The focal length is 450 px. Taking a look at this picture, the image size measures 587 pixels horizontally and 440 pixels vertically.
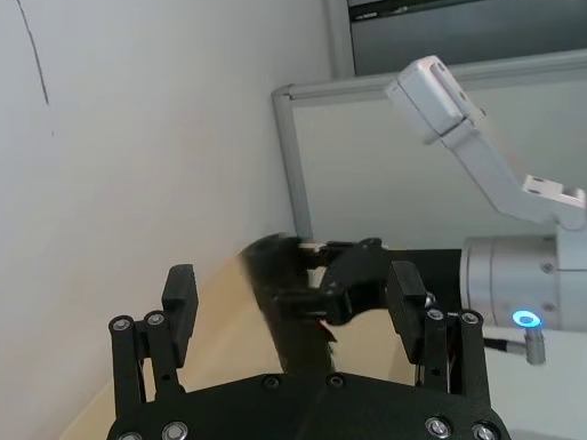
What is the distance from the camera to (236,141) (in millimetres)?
699

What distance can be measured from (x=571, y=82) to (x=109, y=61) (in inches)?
24.52

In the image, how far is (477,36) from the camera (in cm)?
92.3

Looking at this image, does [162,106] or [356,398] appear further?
[162,106]

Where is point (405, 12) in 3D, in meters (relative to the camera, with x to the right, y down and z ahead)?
(0.231, -0.428, 0.951)

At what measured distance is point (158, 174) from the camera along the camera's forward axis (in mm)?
530

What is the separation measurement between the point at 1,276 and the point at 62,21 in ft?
0.74

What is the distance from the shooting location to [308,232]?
935mm

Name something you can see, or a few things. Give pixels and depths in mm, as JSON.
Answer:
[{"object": "grey-framed pale panel", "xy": [287, 159], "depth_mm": 883}]

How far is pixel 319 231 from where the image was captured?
0.93 meters

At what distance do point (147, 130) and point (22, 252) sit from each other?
196 millimetres

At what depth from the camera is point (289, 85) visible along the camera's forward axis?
82.2 cm

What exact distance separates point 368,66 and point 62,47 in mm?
758

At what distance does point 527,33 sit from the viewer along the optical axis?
2.928ft

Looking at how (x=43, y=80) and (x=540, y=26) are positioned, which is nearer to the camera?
(x=43, y=80)

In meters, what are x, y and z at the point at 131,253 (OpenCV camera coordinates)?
(-0.182, 0.037, 0.499)

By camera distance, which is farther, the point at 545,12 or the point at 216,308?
the point at 545,12

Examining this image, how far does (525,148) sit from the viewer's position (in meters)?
0.72
